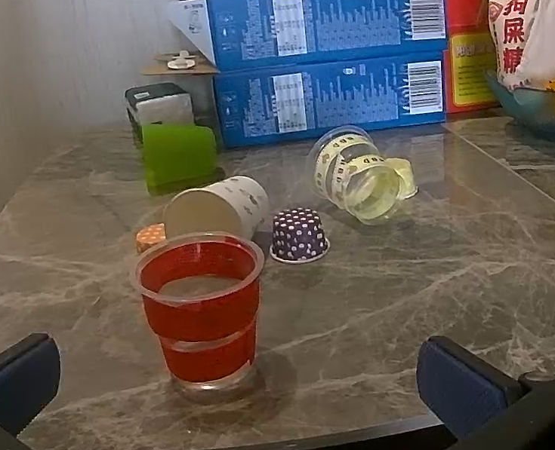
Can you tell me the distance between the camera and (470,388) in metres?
0.11

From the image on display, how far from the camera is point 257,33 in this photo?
0.68m

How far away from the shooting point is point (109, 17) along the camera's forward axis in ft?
2.94

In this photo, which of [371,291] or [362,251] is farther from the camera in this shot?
[362,251]

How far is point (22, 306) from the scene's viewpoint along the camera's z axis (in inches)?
17.12

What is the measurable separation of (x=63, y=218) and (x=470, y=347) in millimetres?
456

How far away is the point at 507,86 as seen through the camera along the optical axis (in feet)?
2.05

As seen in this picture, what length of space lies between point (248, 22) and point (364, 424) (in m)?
0.54

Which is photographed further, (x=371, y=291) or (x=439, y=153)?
(x=439, y=153)

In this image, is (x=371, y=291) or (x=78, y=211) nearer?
(x=371, y=291)

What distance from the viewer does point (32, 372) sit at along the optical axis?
11.2 centimetres

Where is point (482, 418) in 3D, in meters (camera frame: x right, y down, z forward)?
(0.040, 0.038, 0.100)

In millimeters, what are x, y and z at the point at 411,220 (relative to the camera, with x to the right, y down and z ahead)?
(122, -4, 502)

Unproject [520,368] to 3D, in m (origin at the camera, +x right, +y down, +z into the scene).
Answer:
(0.146, 0.086, 0.307)

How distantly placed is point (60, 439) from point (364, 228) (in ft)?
1.02

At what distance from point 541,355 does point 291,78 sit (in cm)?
50.6

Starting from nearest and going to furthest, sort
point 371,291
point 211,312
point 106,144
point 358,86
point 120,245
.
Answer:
point 211,312, point 371,291, point 120,245, point 358,86, point 106,144

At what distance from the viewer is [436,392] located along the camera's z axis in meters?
0.12

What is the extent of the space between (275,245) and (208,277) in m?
0.13

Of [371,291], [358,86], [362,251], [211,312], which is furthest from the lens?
[358,86]

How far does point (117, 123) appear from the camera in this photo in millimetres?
969

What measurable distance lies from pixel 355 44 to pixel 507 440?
0.69m

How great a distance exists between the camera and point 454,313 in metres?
0.37
